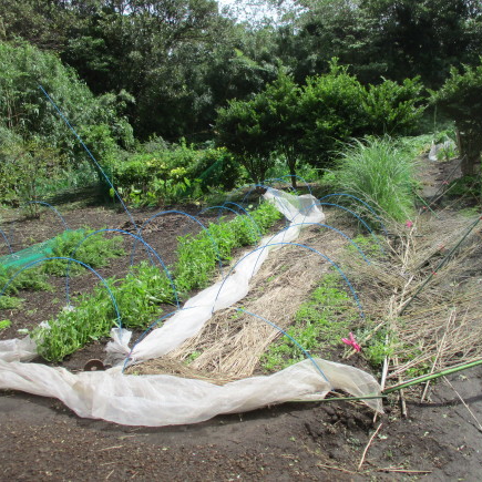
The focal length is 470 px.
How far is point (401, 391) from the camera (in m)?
2.685
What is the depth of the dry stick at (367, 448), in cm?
236.6
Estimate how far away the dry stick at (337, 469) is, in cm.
220.5
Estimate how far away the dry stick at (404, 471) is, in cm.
222.9
